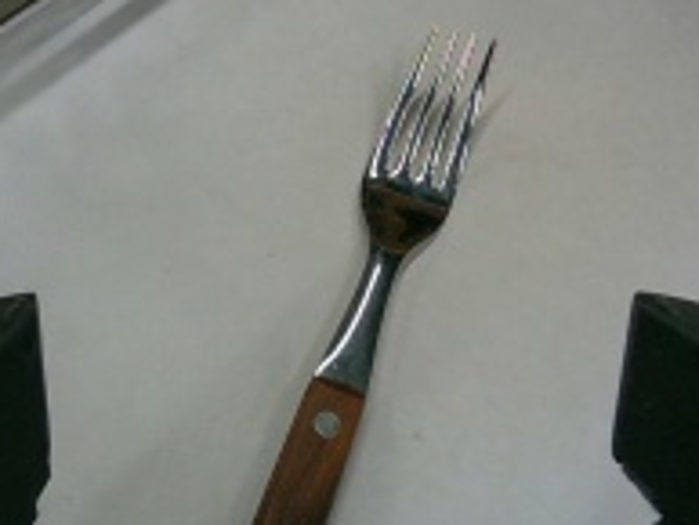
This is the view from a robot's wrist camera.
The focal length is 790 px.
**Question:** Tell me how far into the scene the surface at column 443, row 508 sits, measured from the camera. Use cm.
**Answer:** about 17 centimetres

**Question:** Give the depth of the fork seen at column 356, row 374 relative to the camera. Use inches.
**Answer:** about 7 inches

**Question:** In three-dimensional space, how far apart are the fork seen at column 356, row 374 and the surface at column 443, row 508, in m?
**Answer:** about 0.03 metres

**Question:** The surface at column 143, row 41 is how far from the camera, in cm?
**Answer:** about 22 centimetres

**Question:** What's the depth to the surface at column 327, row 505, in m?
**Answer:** about 0.16 metres

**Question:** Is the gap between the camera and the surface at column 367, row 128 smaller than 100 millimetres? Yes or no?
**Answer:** no

